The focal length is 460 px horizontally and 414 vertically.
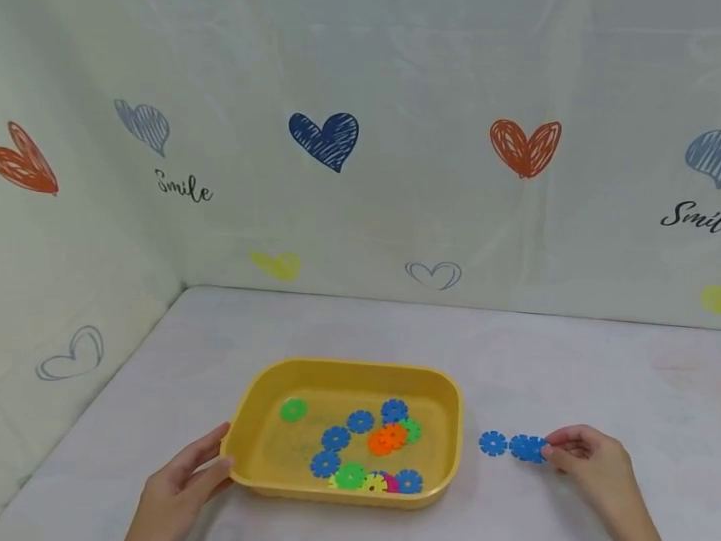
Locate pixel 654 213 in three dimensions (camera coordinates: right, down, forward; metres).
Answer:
(0.334, -0.072, 0.485)

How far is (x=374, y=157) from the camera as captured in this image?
0.513 meters

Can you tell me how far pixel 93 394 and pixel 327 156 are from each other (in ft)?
1.449

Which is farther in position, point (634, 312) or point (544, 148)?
point (634, 312)

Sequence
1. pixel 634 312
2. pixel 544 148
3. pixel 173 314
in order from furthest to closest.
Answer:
pixel 173 314 > pixel 634 312 > pixel 544 148

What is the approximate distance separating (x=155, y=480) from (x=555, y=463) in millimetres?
375

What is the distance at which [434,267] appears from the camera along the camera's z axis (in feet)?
2.118

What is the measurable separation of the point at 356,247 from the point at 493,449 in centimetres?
33.1

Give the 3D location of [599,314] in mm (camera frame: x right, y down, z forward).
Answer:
(355, 73, 648)

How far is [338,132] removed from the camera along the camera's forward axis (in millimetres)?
489

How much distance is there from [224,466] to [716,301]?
639mm

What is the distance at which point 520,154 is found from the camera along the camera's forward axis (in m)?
0.469

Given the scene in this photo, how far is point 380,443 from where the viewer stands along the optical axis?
0.542 meters

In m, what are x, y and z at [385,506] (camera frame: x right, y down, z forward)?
(0.027, 0.270, 0.486)

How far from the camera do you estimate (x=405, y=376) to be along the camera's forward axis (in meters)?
0.547

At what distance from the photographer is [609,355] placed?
2.012 ft

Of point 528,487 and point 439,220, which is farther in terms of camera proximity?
point 439,220

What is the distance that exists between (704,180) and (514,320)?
13.23 inches

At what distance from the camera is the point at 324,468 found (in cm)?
53.0

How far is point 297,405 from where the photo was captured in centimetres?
60.4

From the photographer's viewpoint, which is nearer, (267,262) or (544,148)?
(544,148)

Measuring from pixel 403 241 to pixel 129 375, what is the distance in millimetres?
409

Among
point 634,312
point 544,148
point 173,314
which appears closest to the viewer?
point 544,148
